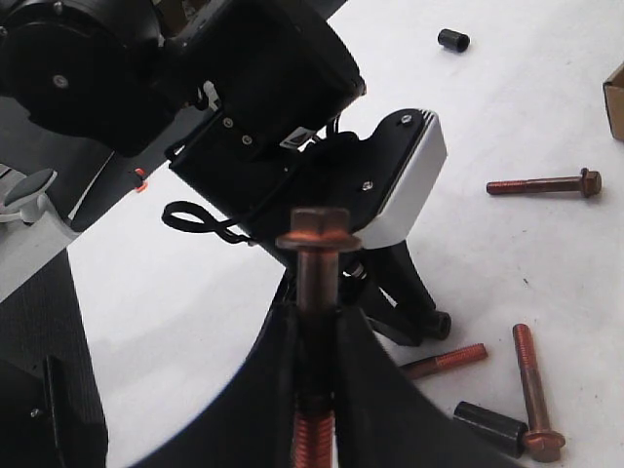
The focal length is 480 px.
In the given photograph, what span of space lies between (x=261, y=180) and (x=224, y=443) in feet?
0.520

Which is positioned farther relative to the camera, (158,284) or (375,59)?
(375,59)

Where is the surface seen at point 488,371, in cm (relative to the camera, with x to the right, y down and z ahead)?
(9.7, 9.0, 27.1)

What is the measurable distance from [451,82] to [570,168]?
0.164 m

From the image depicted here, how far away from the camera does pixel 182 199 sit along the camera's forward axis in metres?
0.565

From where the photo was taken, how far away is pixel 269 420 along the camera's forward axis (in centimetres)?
7.1

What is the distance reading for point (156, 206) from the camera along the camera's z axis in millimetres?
585

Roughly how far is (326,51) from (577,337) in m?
0.202

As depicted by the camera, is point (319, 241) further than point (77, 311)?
No

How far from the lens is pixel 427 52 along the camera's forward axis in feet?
1.675

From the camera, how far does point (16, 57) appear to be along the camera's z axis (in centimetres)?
18.6

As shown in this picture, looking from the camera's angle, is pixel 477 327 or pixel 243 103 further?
pixel 477 327

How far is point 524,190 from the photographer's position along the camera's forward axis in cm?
33.4

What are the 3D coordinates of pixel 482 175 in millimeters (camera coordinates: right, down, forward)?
(125, -27, 365)

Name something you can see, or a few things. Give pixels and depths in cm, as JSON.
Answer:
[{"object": "copper bolt", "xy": [317, 241], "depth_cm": 10.2}]

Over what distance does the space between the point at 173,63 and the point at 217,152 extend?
4.1 cm

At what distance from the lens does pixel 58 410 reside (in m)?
0.418

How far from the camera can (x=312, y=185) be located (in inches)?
8.17
